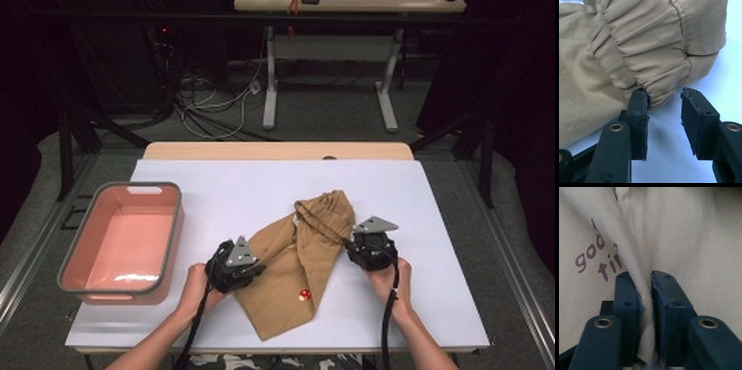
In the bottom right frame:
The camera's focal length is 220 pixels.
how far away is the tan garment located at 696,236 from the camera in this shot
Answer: 0.140 metres
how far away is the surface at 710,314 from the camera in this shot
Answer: 0.114 metres
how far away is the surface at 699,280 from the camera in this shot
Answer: 0.125 metres
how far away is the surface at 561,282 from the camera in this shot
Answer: 0.122 metres
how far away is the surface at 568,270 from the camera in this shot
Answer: 0.126 metres
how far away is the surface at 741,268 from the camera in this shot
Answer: 0.131 metres
